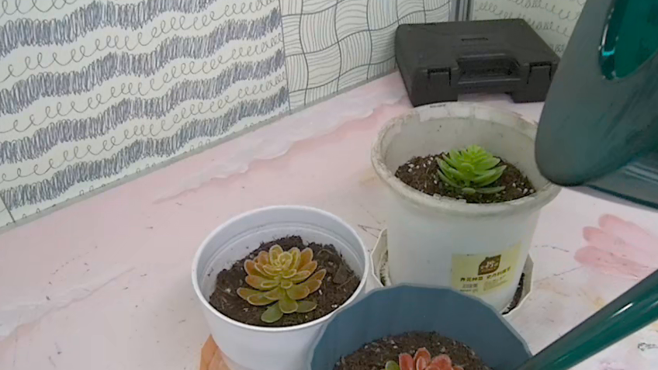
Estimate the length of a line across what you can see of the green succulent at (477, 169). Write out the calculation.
Actual size ≈ 6.0 cm
Edges: (439, 169), (504, 169)
Size in pixels = 504 - 439 = 65 px
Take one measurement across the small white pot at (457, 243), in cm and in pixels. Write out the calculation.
Actual size ≈ 13.0 cm
Edges: (380, 177), (537, 219)
Size in pixels = √((537 - 380)² + (219 - 177)²) = 163 px
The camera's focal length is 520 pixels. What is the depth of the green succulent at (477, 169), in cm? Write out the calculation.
Distance = focal length × actual size / size in pixels = 520 × 6.0 / 65 = 48.0 cm
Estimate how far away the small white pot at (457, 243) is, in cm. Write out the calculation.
Distance = focal length × actual size / size in pixels = 520 × 13.0 / 163 = 41.5 cm
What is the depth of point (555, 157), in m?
0.212
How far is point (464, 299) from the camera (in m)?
0.355
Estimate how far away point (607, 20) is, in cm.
19.9
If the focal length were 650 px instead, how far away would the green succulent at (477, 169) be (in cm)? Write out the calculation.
Distance = focal length × actual size / size in pixels = 650 × 6.0 / 65 = 60.0 cm
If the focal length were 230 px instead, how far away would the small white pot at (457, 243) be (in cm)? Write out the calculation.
Distance = focal length × actual size / size in pixels = 230 × 13.0 / 163 = 18.3 cm
